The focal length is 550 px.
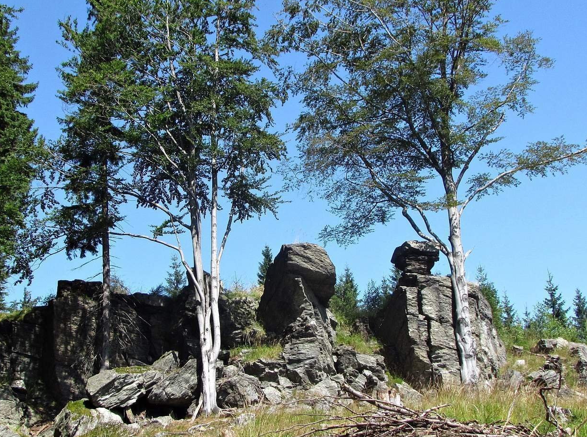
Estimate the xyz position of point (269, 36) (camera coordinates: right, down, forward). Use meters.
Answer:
(-0.97, -7.21, 22.48)

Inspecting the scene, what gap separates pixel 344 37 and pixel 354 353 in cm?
1244

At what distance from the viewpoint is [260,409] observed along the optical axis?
475 inches

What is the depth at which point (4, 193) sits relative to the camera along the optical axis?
1384cm

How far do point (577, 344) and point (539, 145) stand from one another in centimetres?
831

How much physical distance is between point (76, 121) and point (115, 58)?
108 inches

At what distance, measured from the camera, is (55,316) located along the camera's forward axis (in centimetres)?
1966

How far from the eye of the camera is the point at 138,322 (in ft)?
70.0

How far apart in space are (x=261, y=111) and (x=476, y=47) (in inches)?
333

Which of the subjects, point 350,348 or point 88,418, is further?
point 350,348

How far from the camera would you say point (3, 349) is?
18.6m

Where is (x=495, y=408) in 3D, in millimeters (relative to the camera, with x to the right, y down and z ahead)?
(2696, 2535, 7293)

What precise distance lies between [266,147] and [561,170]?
1099cm

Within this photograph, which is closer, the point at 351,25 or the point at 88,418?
the point at 88,418

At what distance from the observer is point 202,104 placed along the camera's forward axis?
19469mm

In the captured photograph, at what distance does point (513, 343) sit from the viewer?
83.7ft

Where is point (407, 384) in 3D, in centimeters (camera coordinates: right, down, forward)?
(397, 581, 1904)

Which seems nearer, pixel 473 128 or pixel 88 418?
pixel 88 418

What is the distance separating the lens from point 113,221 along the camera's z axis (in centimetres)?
1981

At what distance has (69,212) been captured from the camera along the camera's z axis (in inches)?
760

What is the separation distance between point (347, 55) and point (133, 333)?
1385 centimetres
